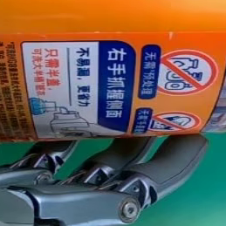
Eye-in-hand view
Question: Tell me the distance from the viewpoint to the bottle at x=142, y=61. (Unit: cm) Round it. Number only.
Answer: 11

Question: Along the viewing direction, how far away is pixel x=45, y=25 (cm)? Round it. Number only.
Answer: 10

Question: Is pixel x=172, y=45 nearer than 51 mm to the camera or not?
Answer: No

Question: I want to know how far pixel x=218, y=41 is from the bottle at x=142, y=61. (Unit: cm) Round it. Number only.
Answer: 2

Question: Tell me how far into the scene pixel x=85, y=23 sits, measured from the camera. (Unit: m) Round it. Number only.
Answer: 0.10

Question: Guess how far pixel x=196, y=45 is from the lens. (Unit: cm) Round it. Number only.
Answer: 11

